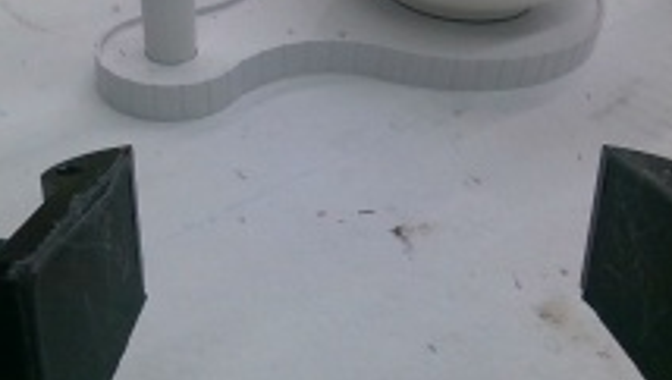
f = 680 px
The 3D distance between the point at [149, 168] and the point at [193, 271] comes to 5.0 cm.
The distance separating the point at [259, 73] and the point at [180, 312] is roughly 11.7 cm.
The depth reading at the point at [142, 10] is 24.9 cm.
